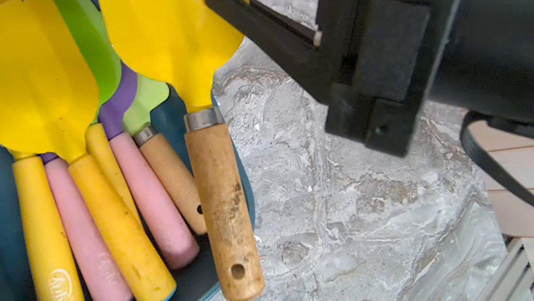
**Compared to 0.05 metres, is the wooden handle at <210, 147> wider? (yes/no)**
No

